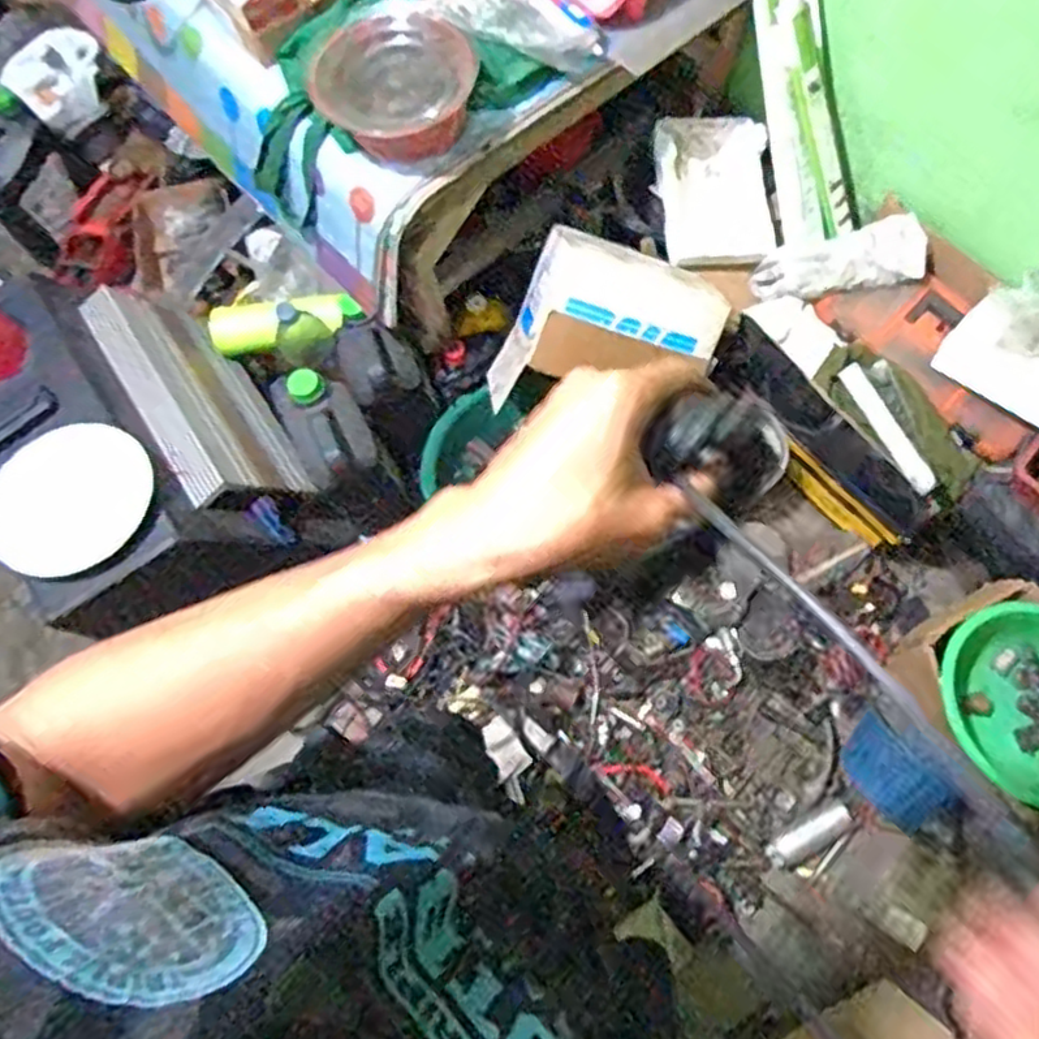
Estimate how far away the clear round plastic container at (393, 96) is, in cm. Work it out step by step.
Opposite edges: (305, 76), (478, 76)
Physical span ≈ 22.5 cm
Span in pixels = 478 − 305 = 173 px
Focal length ≈ 820 px
Depth = focal length × physical span / span in pixels = 820 × 22.5 / 173 = 106.6 cm
